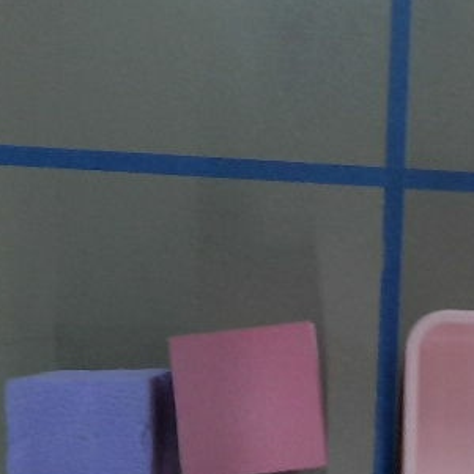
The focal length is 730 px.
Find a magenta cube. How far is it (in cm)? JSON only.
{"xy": [244, 383], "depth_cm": 28.0}
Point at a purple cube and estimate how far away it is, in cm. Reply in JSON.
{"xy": [92, 457], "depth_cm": 27.6}
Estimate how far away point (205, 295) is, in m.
0.354
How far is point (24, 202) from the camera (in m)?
0.361
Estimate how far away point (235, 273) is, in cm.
35.4
